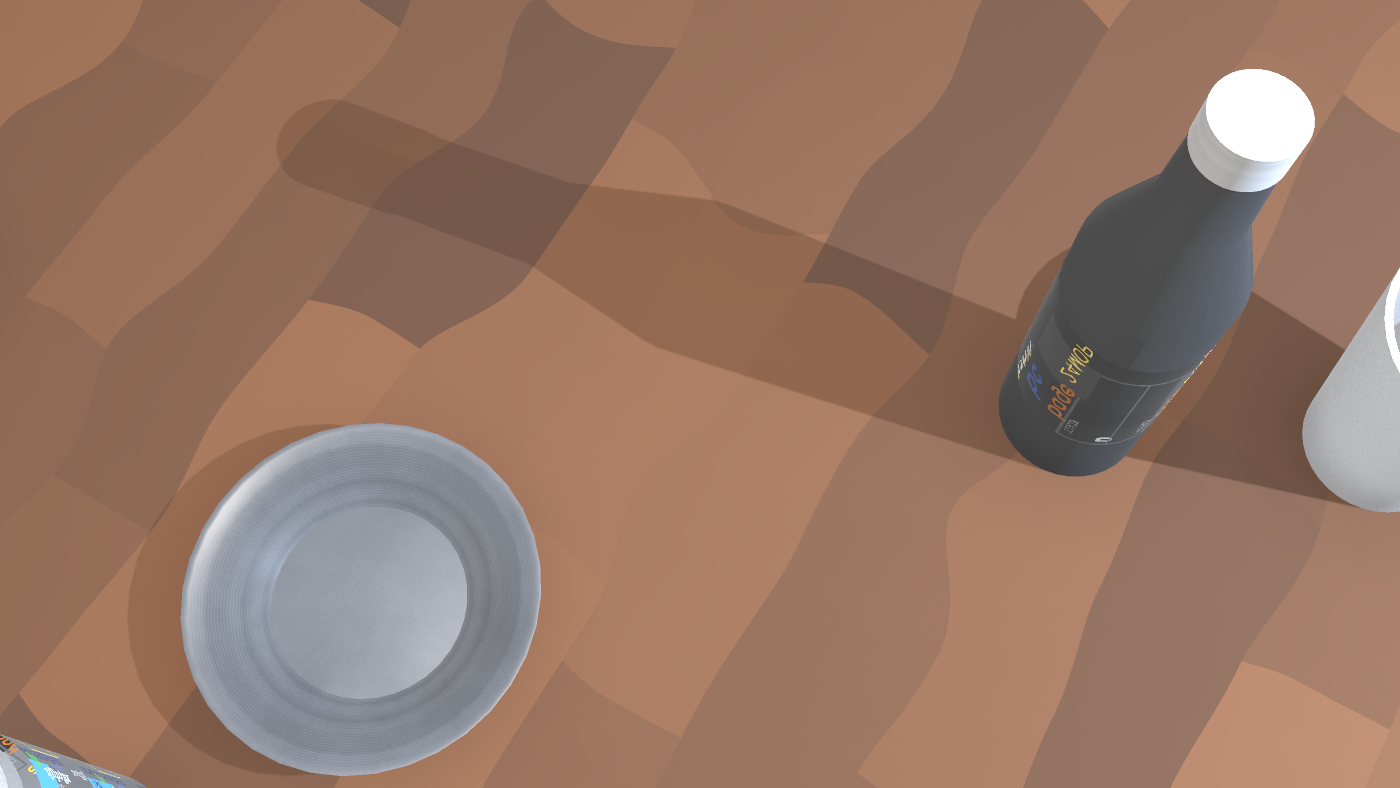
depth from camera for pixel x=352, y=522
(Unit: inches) 23.7
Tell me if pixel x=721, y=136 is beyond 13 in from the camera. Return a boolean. True
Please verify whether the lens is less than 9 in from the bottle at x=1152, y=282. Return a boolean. False
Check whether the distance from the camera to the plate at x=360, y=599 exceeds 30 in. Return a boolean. False
